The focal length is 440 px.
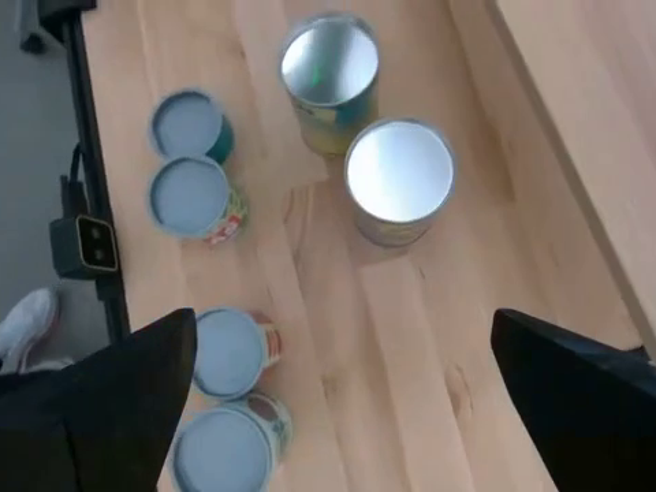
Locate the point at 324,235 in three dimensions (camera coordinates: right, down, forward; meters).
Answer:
(-0.003, -0.008, 0.367)

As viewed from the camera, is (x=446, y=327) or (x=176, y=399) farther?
(x=446, y=327)

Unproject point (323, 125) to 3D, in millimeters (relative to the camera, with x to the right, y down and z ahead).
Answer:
(-4, -85, 312)

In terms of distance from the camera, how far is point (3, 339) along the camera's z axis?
1.104 meters

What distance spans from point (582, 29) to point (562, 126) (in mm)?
52

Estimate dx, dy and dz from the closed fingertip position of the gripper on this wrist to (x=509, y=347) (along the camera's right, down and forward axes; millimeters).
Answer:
(35, 4, -8)

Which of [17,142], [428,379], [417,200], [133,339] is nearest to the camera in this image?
[133,339]

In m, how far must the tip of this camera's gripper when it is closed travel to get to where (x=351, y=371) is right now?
0.251

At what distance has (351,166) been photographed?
0.279 metres

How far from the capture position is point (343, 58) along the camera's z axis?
289mm

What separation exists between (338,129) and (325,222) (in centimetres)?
8.2

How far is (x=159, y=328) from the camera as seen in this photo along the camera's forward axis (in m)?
0.089

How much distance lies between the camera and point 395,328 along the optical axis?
0.350m

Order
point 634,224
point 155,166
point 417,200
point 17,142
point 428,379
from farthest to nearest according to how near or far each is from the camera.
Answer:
1. point 17,142
2. point 155,166
3. point 428,379
4. point 417,200
5. point 634,224

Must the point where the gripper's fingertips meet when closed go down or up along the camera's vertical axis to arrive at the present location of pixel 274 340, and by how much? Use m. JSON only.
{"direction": "down", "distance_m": 0.052}

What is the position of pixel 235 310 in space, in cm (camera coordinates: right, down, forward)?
(-6.5, 4.5, 30.7)

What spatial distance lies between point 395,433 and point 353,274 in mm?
126

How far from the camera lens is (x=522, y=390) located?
3.81 inches

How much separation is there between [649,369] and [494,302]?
28.2 centimetres

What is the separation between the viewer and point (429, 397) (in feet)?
1.113

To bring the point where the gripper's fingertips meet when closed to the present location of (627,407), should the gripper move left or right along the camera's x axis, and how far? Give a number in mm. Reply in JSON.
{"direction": "right", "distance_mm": 41}

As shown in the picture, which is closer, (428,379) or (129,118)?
(428,379)

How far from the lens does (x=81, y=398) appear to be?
0.201ft

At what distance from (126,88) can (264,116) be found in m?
0.138

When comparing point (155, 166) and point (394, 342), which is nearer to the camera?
point (394, 342)

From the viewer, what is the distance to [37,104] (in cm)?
134.0

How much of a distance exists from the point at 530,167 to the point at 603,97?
0.147 metres
